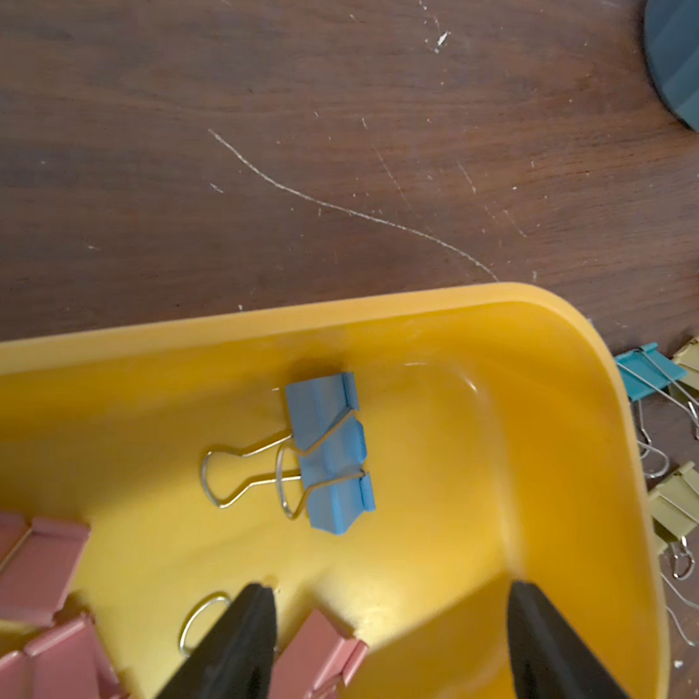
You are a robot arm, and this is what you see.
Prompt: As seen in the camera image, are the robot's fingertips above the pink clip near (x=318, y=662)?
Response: Yes.

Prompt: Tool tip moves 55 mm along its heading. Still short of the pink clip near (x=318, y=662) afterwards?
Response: No.

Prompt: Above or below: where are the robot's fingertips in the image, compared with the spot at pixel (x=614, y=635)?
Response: Above.

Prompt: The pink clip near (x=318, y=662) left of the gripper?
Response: Yes.

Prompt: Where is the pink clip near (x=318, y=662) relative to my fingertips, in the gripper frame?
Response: Left: 23 mm, then down: 70 mm, then forward: 25 mm.

